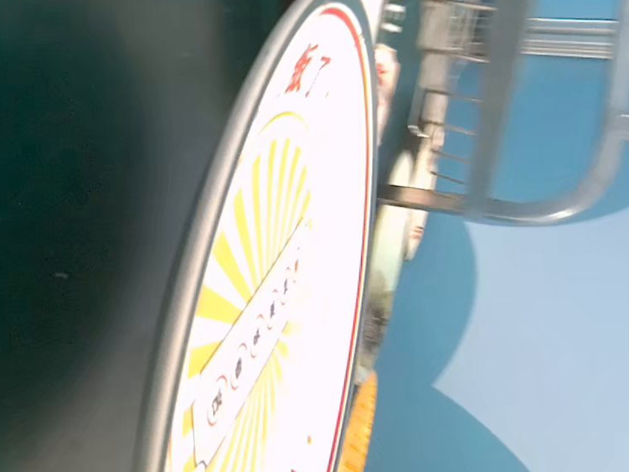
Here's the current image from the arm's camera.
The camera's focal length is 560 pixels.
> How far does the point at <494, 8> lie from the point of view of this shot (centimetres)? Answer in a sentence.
The distance between the camera and the point at <494, 8> comes out to 21.7 cm.
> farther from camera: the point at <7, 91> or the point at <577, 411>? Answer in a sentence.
Checking the point at <7, 91> against the point at <577, 411>, the farther from the camera turns out to be the point at <577, 411>.
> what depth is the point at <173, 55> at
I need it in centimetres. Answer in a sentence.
From the lens, the point at <173, 55> is about 16.0 cm away.
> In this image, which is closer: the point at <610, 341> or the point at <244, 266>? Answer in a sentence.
Looking at the point at <610, 341> and the point at <244, 266>, what sits nearer the lens is the point at <244, 266>.
